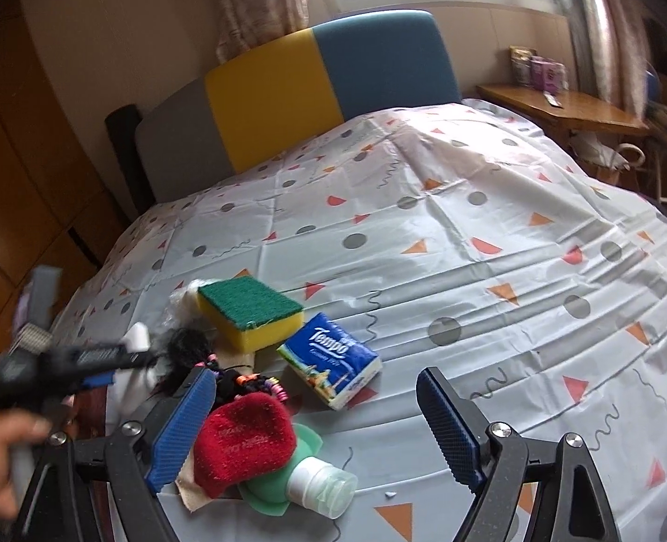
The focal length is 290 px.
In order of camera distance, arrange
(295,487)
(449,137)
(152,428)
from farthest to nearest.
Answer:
(449,137)
(295,487)
(152,428)

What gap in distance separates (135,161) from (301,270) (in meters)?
1.07

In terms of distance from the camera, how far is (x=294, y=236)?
1.346 ft

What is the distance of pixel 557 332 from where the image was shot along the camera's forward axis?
0.628 feet

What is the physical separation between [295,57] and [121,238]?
807 mm

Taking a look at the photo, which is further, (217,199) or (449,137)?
(217,199)

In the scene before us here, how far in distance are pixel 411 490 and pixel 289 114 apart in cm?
89.2

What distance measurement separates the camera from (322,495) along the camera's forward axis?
134 millimetres

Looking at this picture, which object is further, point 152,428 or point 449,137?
point 449,137

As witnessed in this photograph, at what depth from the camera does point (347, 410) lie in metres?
0.21

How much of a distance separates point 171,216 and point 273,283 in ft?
1.61

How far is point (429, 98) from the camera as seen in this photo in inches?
27.86

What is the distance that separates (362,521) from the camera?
0.452 ft

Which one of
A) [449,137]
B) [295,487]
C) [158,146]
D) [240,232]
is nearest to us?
[295,487]

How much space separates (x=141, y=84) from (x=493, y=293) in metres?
1.44

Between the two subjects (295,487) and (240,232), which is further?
(240,232)

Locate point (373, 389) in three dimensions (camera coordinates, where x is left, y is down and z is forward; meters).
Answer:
(-0.033, 0.094, 0.216)

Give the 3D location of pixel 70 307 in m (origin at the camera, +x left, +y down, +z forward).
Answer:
(0.751, 0.091, 0.562)

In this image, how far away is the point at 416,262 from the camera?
30.3 cm

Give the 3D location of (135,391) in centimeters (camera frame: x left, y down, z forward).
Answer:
(24.0, 14.4, 26.8)

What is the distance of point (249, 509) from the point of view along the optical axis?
15.6cm

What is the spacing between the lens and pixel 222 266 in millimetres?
408

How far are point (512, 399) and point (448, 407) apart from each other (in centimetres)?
13.9
